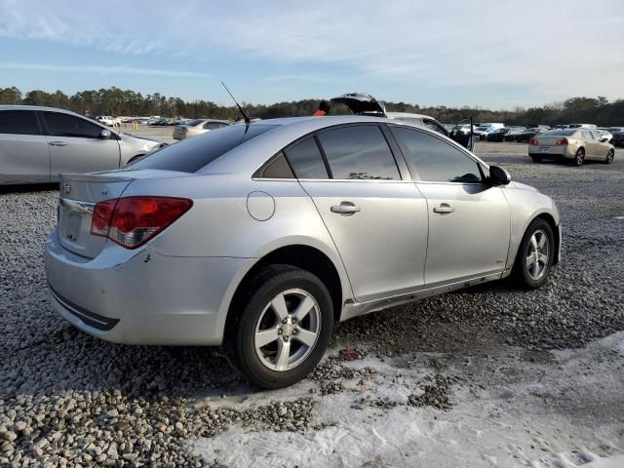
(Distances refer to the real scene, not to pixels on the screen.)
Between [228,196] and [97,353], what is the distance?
1496 millimetres

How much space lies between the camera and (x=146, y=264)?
2.73m

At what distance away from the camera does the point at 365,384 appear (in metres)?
3.26

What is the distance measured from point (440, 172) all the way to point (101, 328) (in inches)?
104

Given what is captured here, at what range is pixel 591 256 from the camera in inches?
250

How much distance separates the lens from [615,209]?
10.2 metres

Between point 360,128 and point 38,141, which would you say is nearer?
point 360,128

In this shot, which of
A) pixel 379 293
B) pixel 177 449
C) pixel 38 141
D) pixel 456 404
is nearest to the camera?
pixel 177 449

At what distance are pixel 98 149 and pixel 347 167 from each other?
7.73 m

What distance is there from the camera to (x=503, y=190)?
15.2ft

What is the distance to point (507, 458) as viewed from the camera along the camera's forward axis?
252 cm

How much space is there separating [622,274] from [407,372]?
11.2ft

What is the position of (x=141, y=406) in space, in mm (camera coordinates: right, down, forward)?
(-927, 937, 2941)

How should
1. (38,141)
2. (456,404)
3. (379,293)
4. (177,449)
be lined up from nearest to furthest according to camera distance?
(177,449) < (456,404) < (379,293) < (38,141)

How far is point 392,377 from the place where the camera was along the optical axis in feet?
11.0

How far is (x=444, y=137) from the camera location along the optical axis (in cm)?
430

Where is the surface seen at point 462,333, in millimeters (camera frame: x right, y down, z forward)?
(1146, 760, 4109)

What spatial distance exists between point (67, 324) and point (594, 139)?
22293mm

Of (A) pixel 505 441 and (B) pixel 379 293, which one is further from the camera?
(B) pixel 379 293

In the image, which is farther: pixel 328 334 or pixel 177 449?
pixel 328 334

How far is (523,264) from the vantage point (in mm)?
4852

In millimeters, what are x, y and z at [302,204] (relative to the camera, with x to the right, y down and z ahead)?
(-54, -175, 3172)

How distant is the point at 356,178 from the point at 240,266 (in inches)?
42.8
